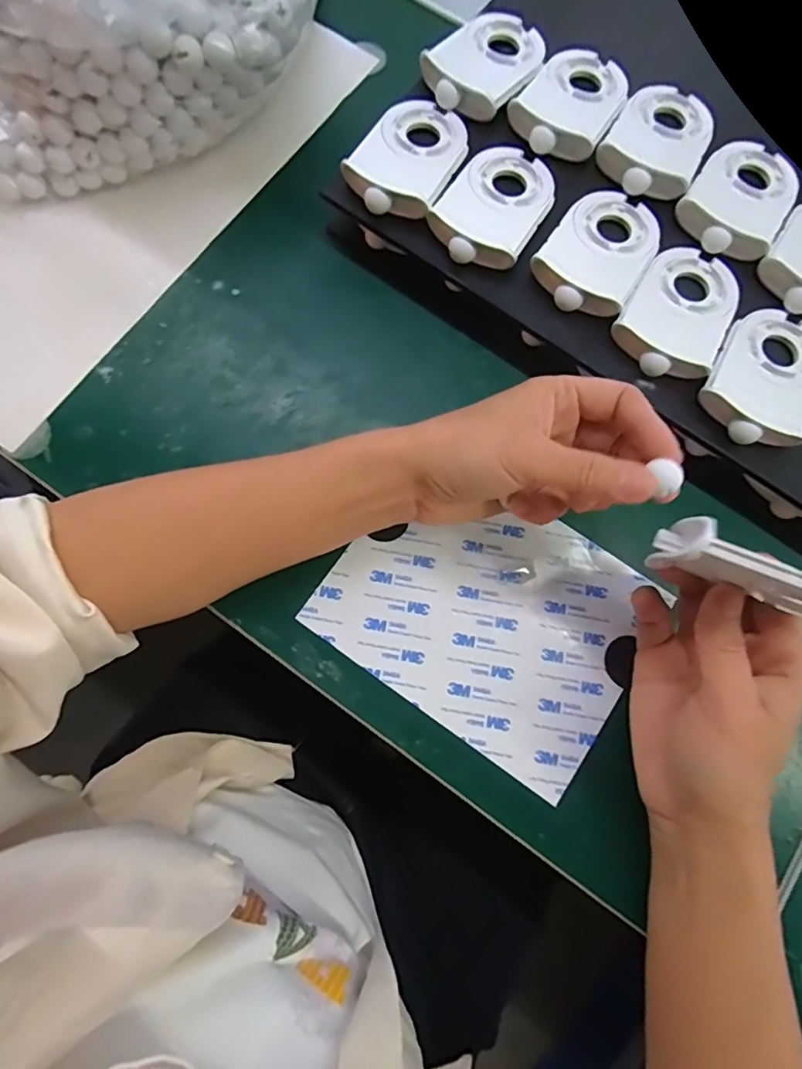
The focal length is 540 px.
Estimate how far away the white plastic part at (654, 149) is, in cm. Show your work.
Edge pixels: (692, 95), (629, 195)
True size: about 7.3 cm
Size in the image = sqrt((692 - 629)^2 + (195 - 95)^2) = 118 px
Distance from the camera = focal length * true size / size in the image = 540 * 7.3 / 118 = 33.4 cm
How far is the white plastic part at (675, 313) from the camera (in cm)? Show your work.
Edge pixels: (717, 259), (645, 374)
True size: about 7.8 cm
Size in the image = sqrt((717 - 645)^2 + (374 - 259)^2) = 136 px
Distance from the camera = focal length * true size / size in the image = 540 * 7.8 / 136 = 31.0 cm
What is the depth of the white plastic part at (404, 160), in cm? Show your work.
Edge pixels: (456, 114), (369, 212)
True size: about 7.9 cm
Size in the image = sqrt((456 - 369)^2 + (212 - 114)^2) = 131 px
Distance from the camera = focal length * true size / size in the image = 540 * 7.9 / 131 = 32.6 cm
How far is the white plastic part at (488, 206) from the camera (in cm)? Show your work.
Edge pixels: (539, 159), (454, 262)
True size: about 8.0 cm
Size in the image = sqrt((539 - 454)^2 + (262 - 159)^2) = 134 px
Distance from the camera = focal length * true size / size in the image = 540 * 8.0 / 134 = 32.2 cm
